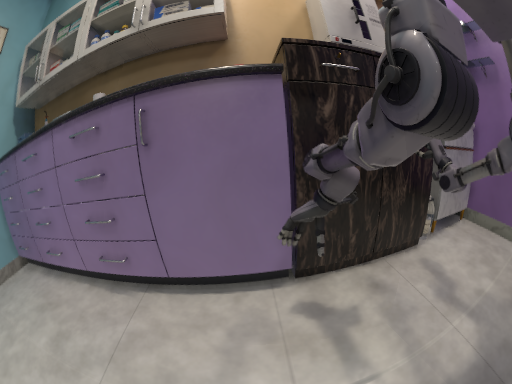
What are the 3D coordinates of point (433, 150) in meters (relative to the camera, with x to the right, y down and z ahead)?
(0.610, -0.143, 0.460)

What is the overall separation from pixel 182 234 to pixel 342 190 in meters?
0.56

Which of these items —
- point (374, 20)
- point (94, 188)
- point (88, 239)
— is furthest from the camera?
point (374, 20)

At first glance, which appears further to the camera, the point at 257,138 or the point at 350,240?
the point at 350,240

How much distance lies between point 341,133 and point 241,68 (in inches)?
16.51

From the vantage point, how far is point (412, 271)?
66.4 centimetres

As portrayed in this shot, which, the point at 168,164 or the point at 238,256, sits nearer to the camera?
the point at 168,164

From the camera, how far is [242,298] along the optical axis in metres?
0.72

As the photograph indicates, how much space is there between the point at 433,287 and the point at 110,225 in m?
1.41

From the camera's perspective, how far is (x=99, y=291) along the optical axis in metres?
0.68

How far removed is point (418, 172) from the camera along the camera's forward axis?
71.6cm

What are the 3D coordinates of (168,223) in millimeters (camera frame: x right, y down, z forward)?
(-319, 115, 654)

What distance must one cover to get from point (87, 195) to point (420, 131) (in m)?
0.98

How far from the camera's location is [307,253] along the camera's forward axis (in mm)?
760

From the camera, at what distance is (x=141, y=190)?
0.62 meters

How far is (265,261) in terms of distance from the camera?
0.72 m

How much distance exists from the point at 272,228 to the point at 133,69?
1.28m

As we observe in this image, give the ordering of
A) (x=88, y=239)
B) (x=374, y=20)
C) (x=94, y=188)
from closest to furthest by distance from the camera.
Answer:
(x=94, y=188), (x=88, y=239), (x=374, y=20)

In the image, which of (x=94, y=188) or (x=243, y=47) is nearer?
(x=94, y=188)

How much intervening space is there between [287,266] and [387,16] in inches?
30.95

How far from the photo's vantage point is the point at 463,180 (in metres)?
0.32

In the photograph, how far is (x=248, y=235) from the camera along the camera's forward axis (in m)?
0.69

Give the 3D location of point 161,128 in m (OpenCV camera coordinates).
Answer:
(-0.315, -0.212, 0.573)
